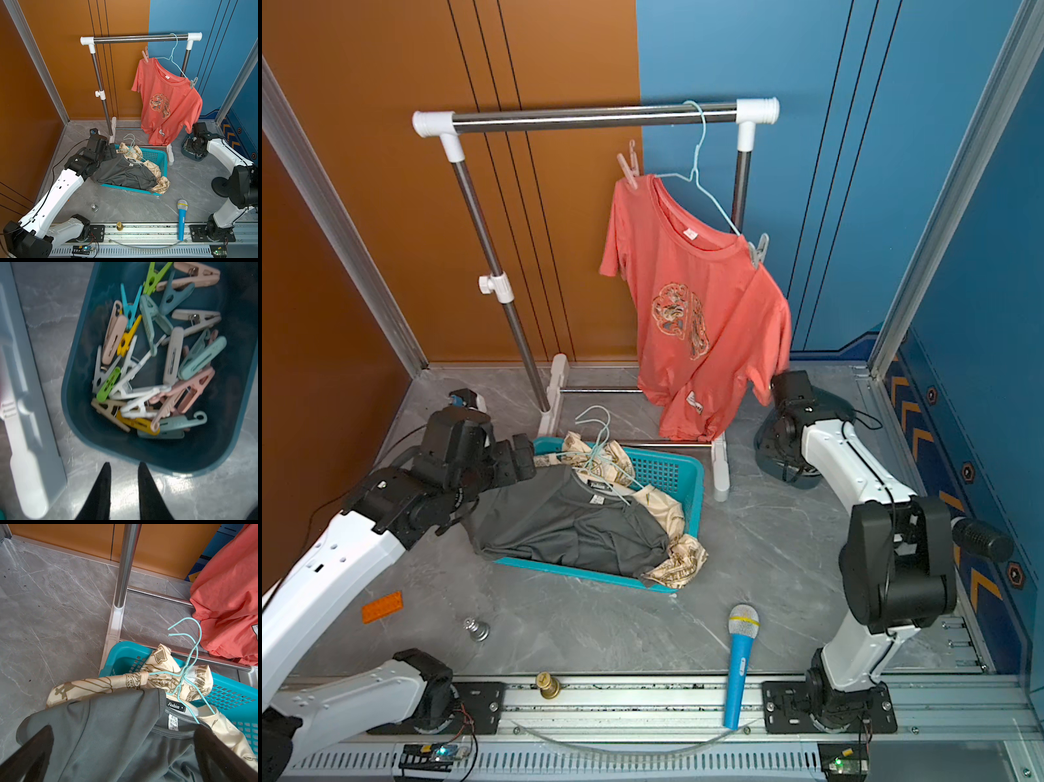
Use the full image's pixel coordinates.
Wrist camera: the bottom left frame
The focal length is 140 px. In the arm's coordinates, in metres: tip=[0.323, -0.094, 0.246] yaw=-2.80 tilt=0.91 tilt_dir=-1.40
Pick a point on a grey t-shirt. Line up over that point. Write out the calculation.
Grey t-shirt: pixel (113, 736)
Where the gripper would land: (107, 725)
Error right in the picture ≈ 0.008 m
Error up in the picture ≈ -0.012 m
Picture right, in the arm's axes = (cos(yaw), sin(yaw)) = (cos(-2.80), sin(-2.80)) = (-0.942, -0.335)
Picture up, in the arm's axes = (-sin(yaw), cos(yaw)) = (0.335, -0.942)
Move = error right × picture right + error up × picture up = 0.008 × (-0.942, -0.335) + (-0.012) × (0.335, -0.942) = (-0.012, 0.009) m
Goal = tip + move = (0.323, -0.094) + (-0.012, 0.009) = (0.311, -0.085) m
Length of the move = √((-0.012)² + 0.009²) = 0.015 m
Lined up to begin with (within 0.02 m)? 0.015 < 0.02, so yes
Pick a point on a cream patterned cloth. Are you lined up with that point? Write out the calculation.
Cream patterned cloth: pixel (164, 662)
Where the gripper would land: (107, 725)
Error right in the picture ≈ 0.093 m
Error up in the picture ≈ 0.091 m
Picture right, in the arm's axes = (cos(yaw), sin(yaw)) = (cos(-2.80), sin(-2.80)) = (-0.942, -0.335)
Picture up, in the arm's axes = (-sin(yaw), cos(yaw)) = (0.335, -0.942)
Move = error right × picture right + error up × picture up = 0.093 × (-0.942, -0.335) + 0.091 × (0.335, -0.942) = (-0.057, -0.117) m
Goal = tip + move = (0.323, -0.094) + (-0.057, -0.117) = (0.266, -0.211) m
Length of the move = √((-0.057)² + (-0.117)²) = 0.130 m
Lined up (within 0.02 m)? 0.130 ≥ 0.02, so no
